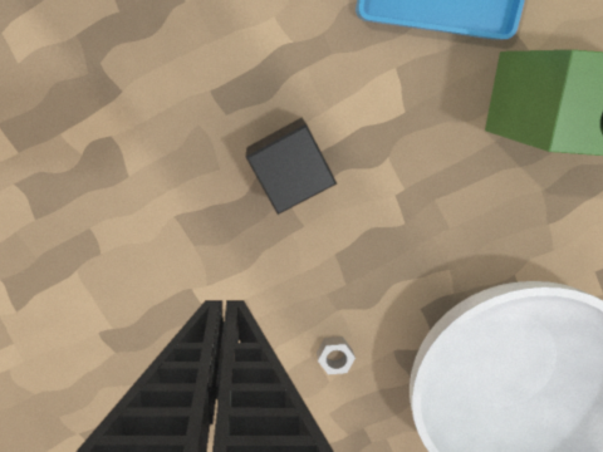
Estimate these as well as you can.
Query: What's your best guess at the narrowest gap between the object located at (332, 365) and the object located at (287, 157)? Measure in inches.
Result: 4 inches.
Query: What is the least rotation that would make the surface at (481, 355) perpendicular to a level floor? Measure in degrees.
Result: 90°.
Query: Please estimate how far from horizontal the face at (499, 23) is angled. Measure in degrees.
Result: 1°.
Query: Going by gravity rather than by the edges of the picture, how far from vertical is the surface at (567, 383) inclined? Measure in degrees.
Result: 61°.
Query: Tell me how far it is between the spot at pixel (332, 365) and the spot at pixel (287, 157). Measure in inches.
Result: 5 inches.
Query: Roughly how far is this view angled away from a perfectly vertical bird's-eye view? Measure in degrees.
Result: 17°.
